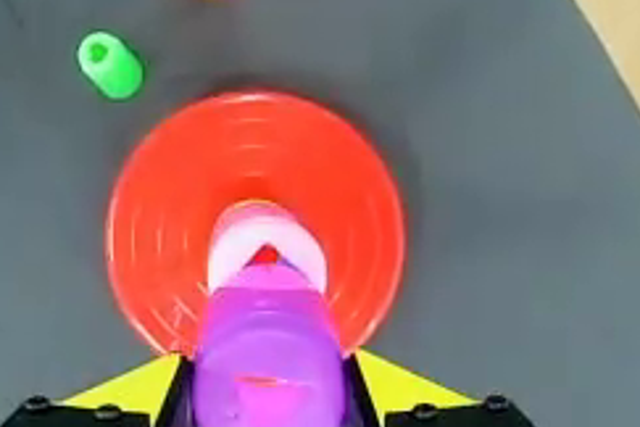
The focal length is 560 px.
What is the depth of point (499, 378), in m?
0.330
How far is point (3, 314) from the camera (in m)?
0.312
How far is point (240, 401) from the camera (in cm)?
11.8
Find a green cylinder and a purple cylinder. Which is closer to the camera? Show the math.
Green cylinder: pixel (111, 64), depth ≈ 28.2 cm
Purple cylinder: pixel (269, 354), depth ≈ 11.9 cm
Compare the depths: 11.9 < 28.2
Answer: purple cylinder
